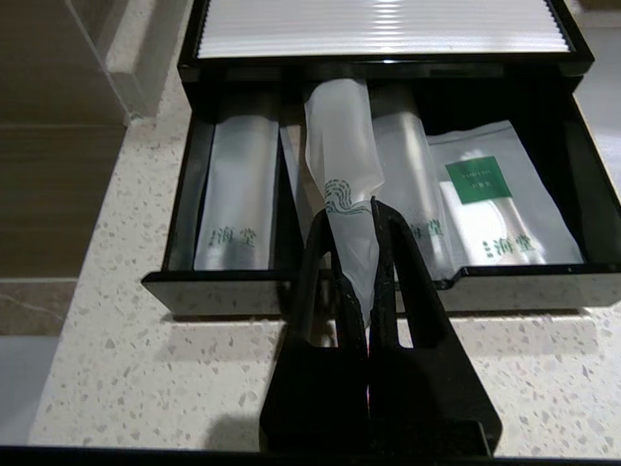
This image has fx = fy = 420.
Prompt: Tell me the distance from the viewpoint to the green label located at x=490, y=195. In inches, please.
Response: 8.7 inches

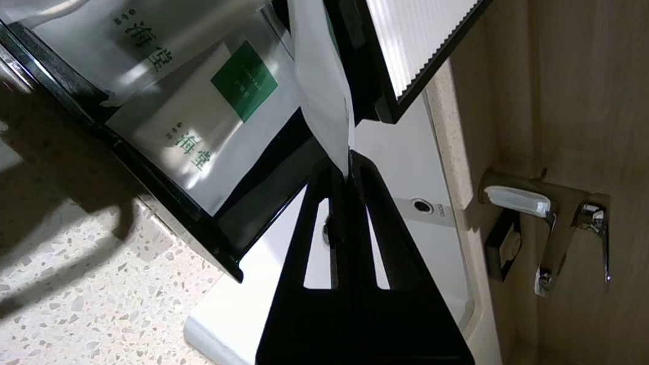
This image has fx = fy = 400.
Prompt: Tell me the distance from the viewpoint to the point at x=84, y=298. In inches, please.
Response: 7.1 inches

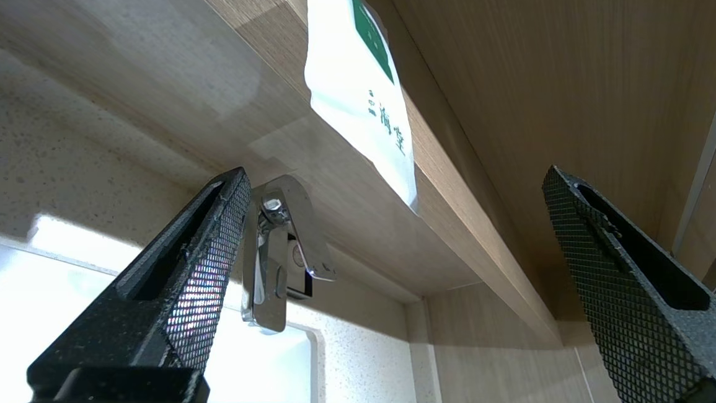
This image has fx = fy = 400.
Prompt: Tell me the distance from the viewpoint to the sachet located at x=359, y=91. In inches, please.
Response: 4.5 inches

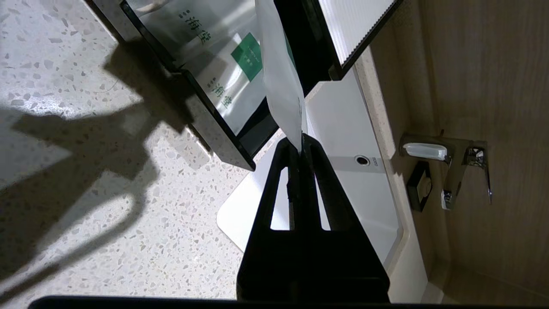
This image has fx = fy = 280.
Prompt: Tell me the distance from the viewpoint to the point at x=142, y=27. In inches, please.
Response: 5.9 inches

